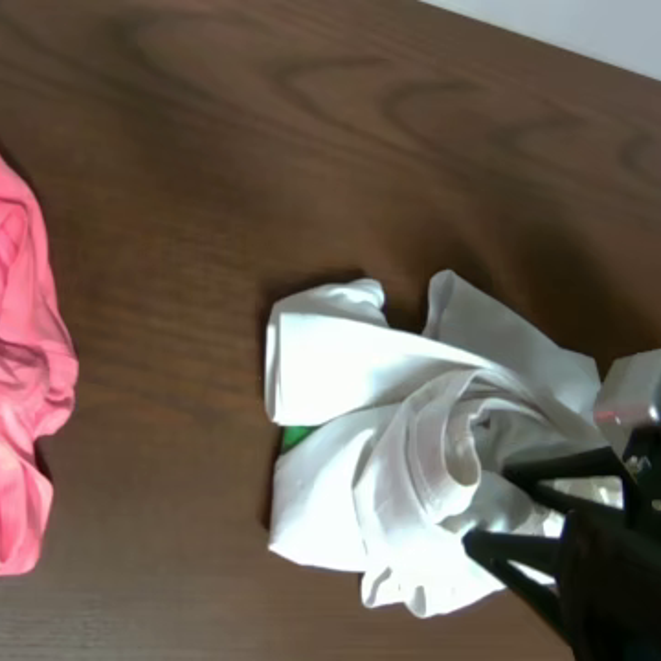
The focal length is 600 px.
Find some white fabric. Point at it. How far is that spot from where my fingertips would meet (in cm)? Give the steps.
Where the fingertips would meet: at (253, 542), depth ≈ 9.5 cm
White fabric: at (436, 410), depth ≈ 32.1 cm
Ahead = object depth − fingertip depth = 32.1 − 9.5 = 22.6 cm
Right of the fingertips ≈ 9.6 cm
Down from the fingertips ≈ 0.9 cm
Total distance = √(ahead² + right² + down²) = √(22.6² + 9.6² + 0.9²) = 24.6 cm
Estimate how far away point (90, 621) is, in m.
0.317
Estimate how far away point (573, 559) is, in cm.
9.0
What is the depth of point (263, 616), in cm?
34.7
